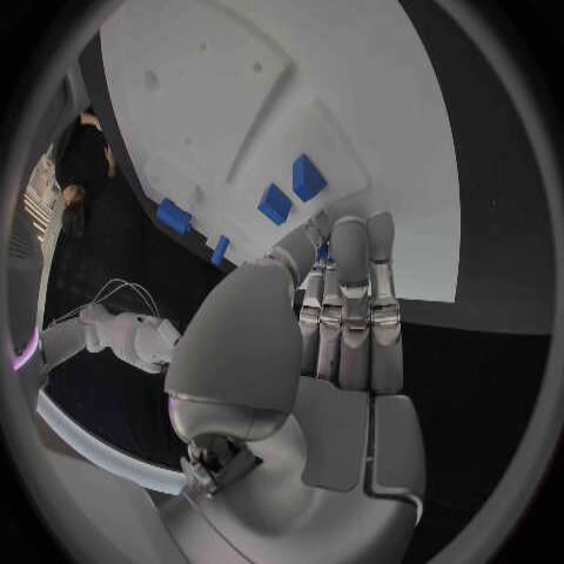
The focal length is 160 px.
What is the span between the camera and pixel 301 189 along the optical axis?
83mm

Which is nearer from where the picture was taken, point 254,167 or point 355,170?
point 355,170

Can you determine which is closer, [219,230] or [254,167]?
[254,167]

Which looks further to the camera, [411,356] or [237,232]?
[411,356]

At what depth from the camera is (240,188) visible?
0.140m

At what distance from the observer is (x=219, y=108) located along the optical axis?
7.3 cm

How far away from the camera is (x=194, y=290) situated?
3.397ft

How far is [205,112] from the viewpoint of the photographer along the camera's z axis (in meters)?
0.077

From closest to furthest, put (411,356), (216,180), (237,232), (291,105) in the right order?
1. (291,105)
2. (216,180)
3. (237,232)
4. (411,356)

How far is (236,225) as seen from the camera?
21.1 cm

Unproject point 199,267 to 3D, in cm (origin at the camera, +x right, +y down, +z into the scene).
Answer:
(-61.8, -8.8, 106.3)

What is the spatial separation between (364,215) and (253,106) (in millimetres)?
97

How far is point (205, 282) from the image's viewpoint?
1.100 metres

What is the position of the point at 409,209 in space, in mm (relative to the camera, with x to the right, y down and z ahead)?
(84, -39, 85)

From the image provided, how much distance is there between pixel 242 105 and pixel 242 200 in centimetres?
8.9

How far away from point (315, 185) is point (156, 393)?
149.5cm

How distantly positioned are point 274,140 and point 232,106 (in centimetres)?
3.1

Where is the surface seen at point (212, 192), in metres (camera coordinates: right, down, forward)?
(-0.084, -0.084, 0.164)

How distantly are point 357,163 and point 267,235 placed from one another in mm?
138

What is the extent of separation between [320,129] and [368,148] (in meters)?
0.028

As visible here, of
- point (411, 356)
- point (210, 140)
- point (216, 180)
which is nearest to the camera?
point (210, 140)

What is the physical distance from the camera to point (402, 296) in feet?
0.594

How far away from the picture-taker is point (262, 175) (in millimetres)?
111
